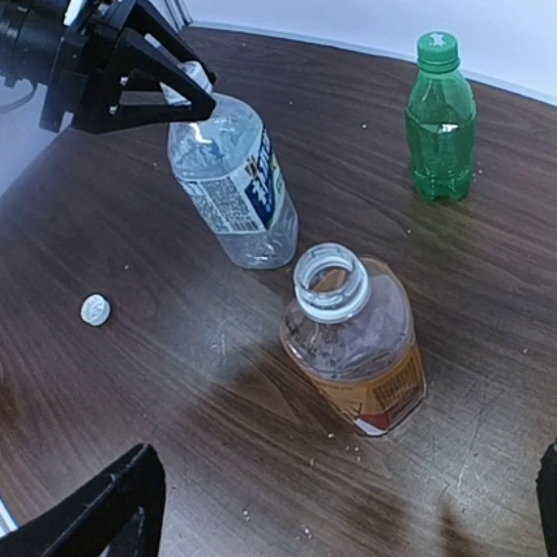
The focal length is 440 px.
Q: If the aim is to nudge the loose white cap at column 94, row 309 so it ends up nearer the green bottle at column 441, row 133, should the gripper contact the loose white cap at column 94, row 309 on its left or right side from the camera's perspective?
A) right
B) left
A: B) left
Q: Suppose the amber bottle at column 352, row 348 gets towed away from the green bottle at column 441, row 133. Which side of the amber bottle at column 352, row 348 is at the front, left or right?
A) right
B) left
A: B) left
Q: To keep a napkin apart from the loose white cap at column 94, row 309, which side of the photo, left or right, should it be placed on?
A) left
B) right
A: B) right
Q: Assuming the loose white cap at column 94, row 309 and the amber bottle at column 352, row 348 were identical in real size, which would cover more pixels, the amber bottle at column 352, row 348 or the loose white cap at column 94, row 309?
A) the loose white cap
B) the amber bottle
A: B) the amber bottle
